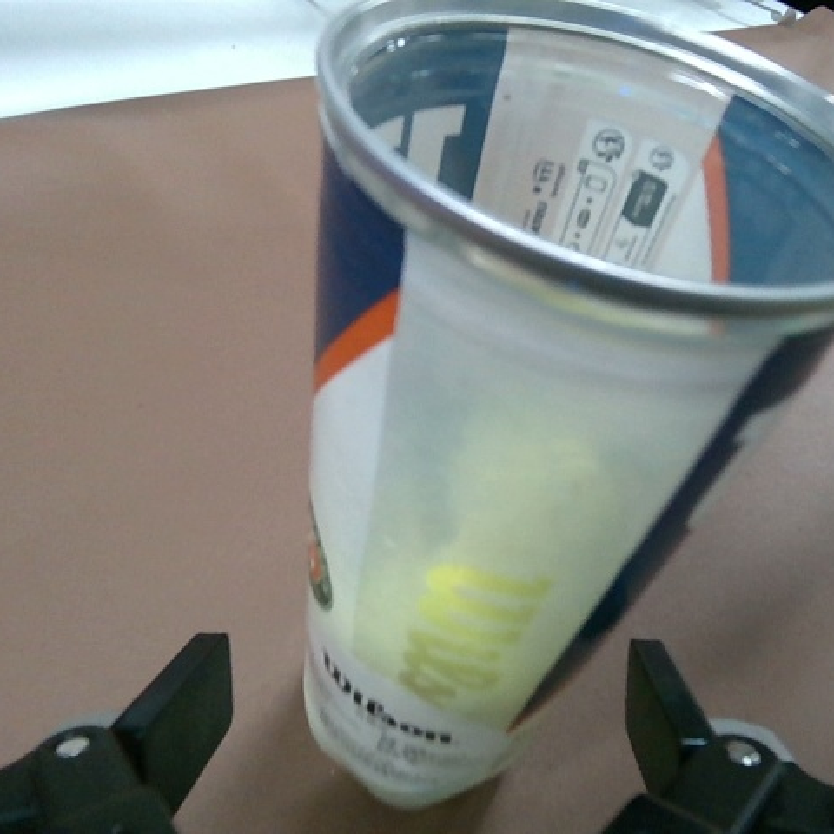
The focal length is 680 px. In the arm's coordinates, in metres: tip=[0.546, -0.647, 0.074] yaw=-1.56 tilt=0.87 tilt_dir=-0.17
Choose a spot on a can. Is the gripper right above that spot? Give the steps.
Can: at (603, 230)
Spot straight below the gripper: (398, 771)
Offset right in the image: about 0.017 m
Offset up in the image: about 0.046 m
Image right, in the arm's axes = (cos(yaw), sin(yaw)) = (cos(-1.56), sin(-1.56)) = (0.011, -1.000)
Image up, in the arm's axes = (-sin(yaw), cos(yaw)) = (1.000, 0.011)
Move = offset right * image right + offset up * image up = 0.017 * (0.011, -1.000) + 0.046 * (1.000, 0.011) = (0.046, -0.016) m
Goal = tip + move = (0.546, -0.647) + (0.046, -0.016) = (0.592, -0.663) m
Length of the move = sqrt(0.046^2 + (-0.016)^2) = 0.049 m
Lined up (within 0.02 m)? 0.049 >= 0.02, so no
